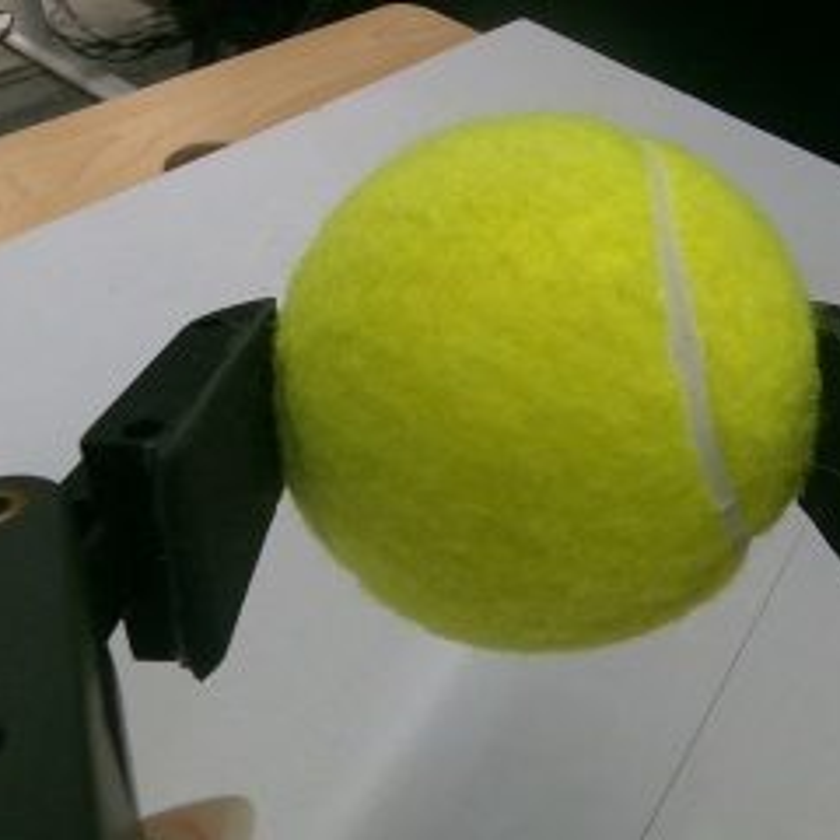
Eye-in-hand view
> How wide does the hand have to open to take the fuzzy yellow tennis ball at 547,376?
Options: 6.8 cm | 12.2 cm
6.8 cm
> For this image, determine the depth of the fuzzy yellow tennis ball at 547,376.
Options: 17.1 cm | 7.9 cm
7.9 cm
